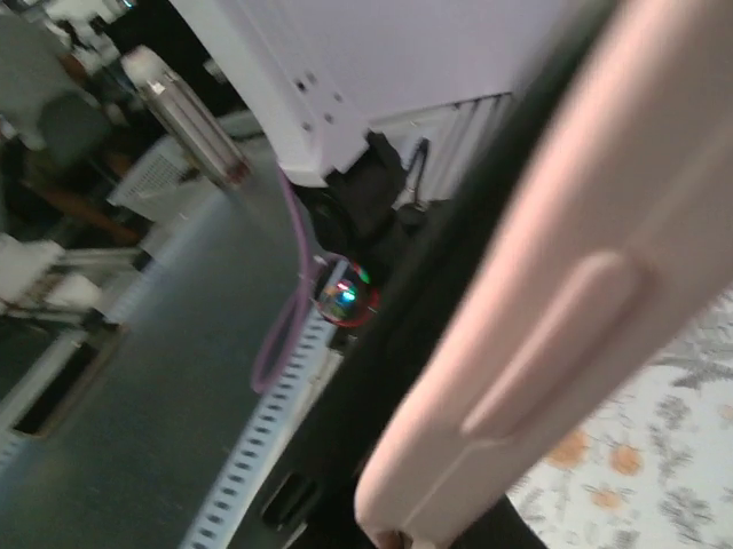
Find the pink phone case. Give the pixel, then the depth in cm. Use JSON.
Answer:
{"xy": [607, 229], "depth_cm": 3.7}

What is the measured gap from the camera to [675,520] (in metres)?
0.253

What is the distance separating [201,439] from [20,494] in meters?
0.239

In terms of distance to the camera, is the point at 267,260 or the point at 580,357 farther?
the point at 267,260

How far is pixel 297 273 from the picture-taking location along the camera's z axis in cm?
58.0

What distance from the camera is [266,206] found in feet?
2.407

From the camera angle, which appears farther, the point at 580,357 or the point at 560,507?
the point at 560,507

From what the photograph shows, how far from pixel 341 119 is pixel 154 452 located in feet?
1.196

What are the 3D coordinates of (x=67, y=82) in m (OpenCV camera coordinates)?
(-1.275, -0.820, 2.203)

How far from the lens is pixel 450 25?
23.44 inches

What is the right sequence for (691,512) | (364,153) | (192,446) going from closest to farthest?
1. (691,512)
2. (364,153)
3. (192,446)

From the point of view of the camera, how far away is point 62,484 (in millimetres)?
524

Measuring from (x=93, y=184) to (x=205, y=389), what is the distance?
2.105m

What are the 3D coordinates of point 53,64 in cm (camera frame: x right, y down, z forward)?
(-131.8, -88.8, 218.3)

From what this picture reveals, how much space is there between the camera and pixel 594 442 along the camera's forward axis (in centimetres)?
30.1

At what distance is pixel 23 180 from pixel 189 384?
6.806ft

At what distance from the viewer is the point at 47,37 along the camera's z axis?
7.180 feet

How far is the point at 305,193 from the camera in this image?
395 millimetres
